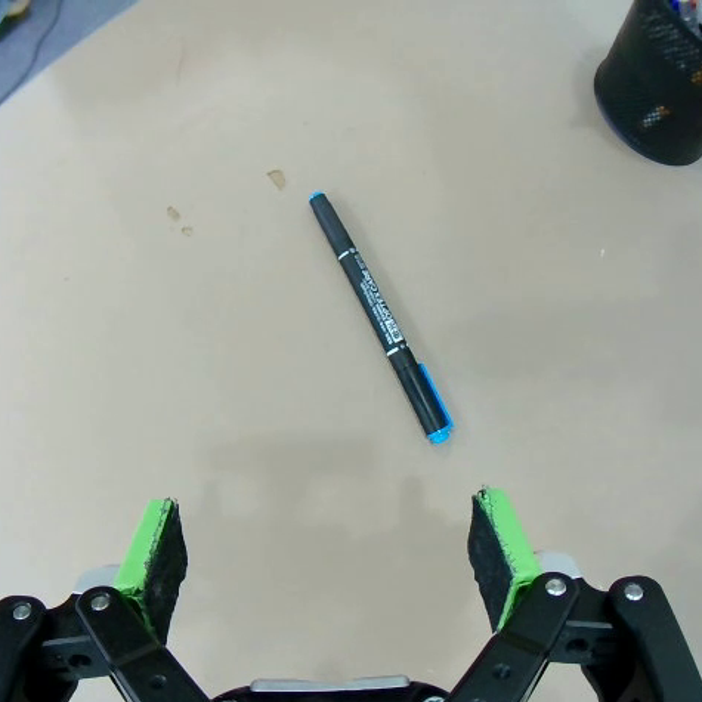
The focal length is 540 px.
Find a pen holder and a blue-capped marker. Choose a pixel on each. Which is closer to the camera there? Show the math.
Pen holder: at (668, 92), depth ≈ 18.7 cm
Blue-capped marker: at (413, 376), depth ≈ 23.6 cm
Compare the depths: 18.7 < 23.6
Answer: pen holder
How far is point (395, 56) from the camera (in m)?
0.263
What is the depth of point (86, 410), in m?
0.268
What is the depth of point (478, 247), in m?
0.247
